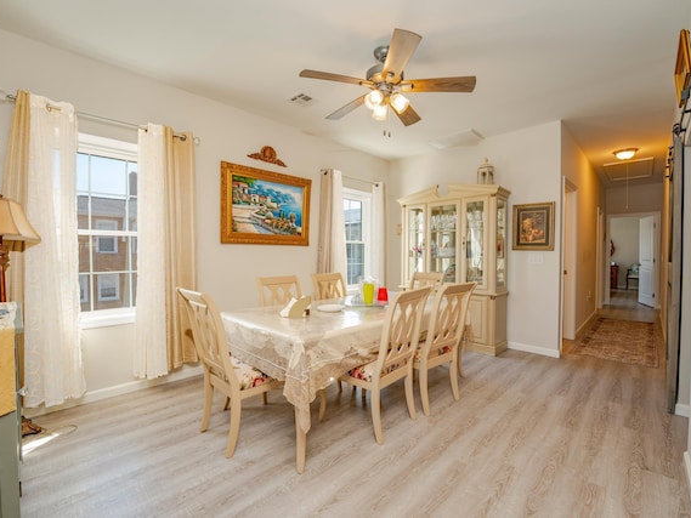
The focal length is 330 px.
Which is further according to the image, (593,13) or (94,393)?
(94,393)

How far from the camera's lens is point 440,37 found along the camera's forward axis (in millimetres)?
2280

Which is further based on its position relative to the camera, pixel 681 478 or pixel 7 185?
pixel 7 185

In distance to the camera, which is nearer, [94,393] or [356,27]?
[356,27]

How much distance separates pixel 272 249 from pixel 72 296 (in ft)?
6.01

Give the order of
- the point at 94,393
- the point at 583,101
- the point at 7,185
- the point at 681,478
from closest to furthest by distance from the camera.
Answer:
the point at 681,478 → the point at 7,185 → the point at 94,393 → the point at 583,101

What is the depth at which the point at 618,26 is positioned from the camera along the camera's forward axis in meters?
2.15

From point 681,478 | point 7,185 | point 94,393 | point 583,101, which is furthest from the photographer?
point 583,101

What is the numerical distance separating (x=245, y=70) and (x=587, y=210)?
5412 millimetres

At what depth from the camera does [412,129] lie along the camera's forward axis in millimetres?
4014

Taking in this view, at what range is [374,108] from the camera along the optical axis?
2.36 meters

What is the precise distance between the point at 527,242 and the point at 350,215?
2464 mm

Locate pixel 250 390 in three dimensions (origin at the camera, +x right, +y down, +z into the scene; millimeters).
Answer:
(-570, 791, 2022)

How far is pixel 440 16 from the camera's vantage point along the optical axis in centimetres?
209

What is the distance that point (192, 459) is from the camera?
1.97m

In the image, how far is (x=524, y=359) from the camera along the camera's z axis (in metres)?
3.74

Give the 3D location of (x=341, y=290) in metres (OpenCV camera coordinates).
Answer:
(-0.04, 0.34, 3.61)

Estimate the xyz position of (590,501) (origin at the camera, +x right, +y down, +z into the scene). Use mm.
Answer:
(1202, 1189, 1613)

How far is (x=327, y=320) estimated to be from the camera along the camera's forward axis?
87.4 inches

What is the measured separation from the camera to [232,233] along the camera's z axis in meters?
3.47

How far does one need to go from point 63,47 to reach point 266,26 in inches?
62.4

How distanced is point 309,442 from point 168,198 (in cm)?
229

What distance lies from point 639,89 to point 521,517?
362 centimetres
